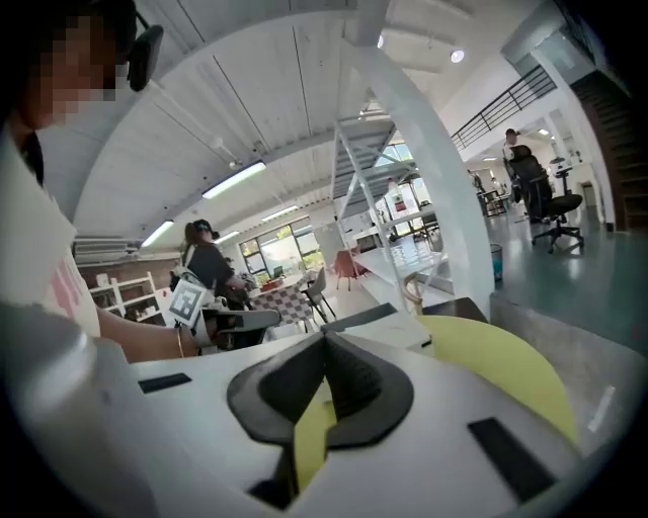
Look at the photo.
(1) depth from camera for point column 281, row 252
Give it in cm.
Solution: 468.5 cm
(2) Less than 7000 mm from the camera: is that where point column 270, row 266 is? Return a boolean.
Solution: True
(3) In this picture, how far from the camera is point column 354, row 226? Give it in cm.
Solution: 616.3 cm
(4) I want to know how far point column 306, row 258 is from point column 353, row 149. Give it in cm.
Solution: 387.2 cm
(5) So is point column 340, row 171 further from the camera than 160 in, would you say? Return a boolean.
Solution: False
